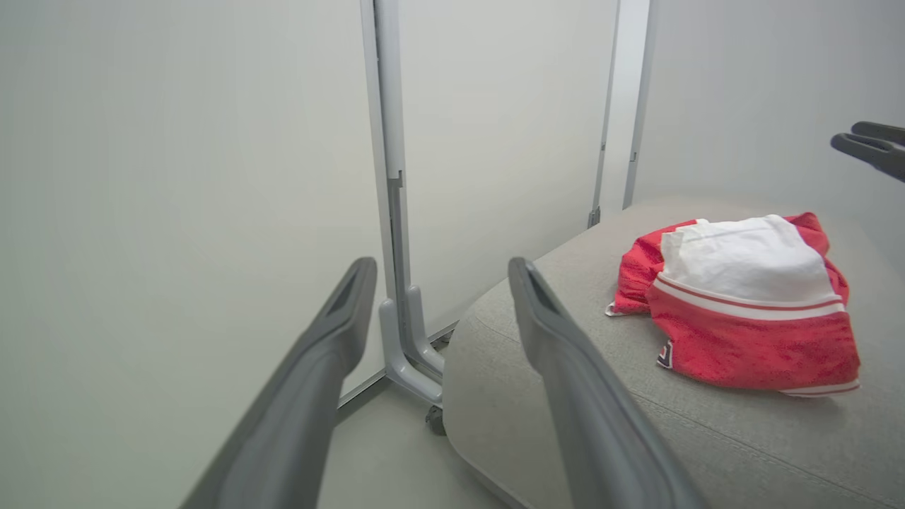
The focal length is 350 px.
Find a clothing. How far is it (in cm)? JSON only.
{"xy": [742, 318], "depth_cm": 30.5}
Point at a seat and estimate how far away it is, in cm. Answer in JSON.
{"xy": [708, 437], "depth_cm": 29.6}
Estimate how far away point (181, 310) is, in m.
0.448
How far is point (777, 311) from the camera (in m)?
0.292
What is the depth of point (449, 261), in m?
0.865
